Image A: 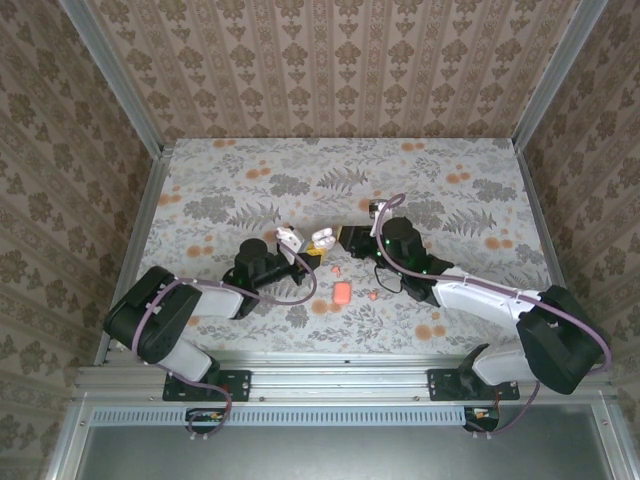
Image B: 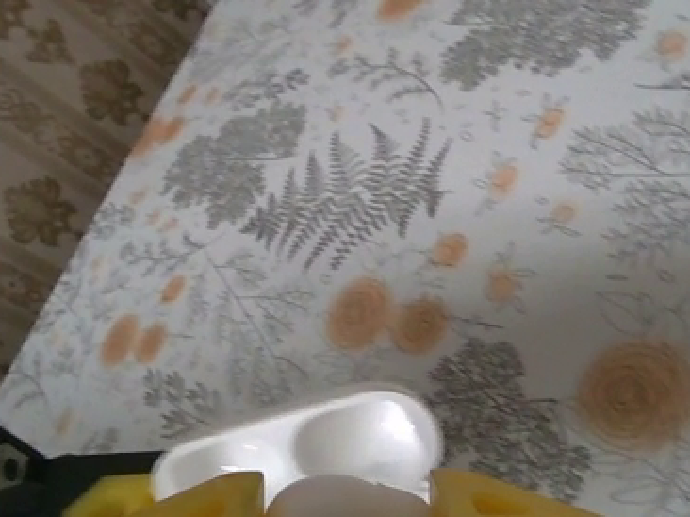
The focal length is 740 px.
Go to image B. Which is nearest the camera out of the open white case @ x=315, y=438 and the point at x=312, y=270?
Out of the open white case @ x=315, y=438 and the point at x=312, y=270, closest to the camera is the open white case @ x=315, y=438.
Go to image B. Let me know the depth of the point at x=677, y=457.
The estimated depth of the point at x=677, y=457 from the camera is 9.6 inches.
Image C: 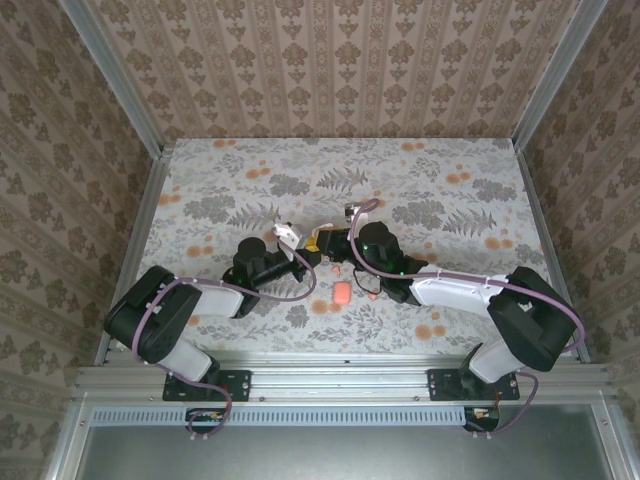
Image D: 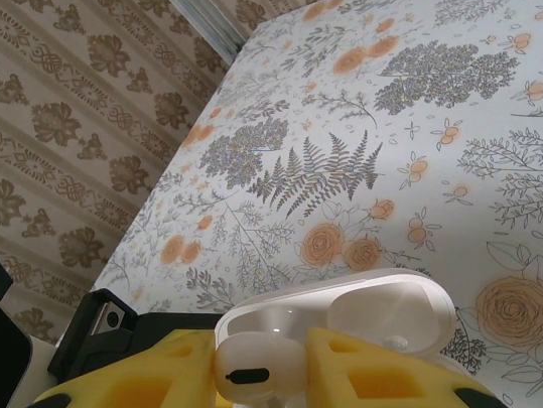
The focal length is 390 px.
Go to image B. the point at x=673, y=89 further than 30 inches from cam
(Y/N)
N.
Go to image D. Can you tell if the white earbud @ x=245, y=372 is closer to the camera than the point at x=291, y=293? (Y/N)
Y.
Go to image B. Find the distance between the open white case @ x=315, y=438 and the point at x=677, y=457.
Taking depth into account, the open white case @ x=315, y=438 and the point at x=677, y=457 are 6.1 inches apart.
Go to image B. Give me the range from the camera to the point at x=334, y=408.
The depth of the point at x=334, y=408 is 5.7 inches.
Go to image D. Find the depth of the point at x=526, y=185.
The distance from the camera to the point at x=526, y=185 is 10.0 inches.
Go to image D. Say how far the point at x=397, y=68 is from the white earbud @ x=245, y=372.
The real-world distance between the point at x=397, y=68 and the white earbud @ x=245, y=372 is approximately 15.1 inches.
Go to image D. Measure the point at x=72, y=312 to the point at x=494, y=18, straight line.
The vector from the point at x=72, y=312 to the point at x=494, y=18 has a length of 26.4 inches.
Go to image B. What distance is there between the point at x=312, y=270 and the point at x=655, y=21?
The vector from the point at x=312, y=270 to the point at x=655, y=21 has a length of 8.5 inches.
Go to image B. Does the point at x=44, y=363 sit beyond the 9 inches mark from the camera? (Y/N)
Y.
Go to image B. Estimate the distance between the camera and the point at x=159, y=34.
The image puts the point at x=159, y=34 at a depth of 30.4 inches.
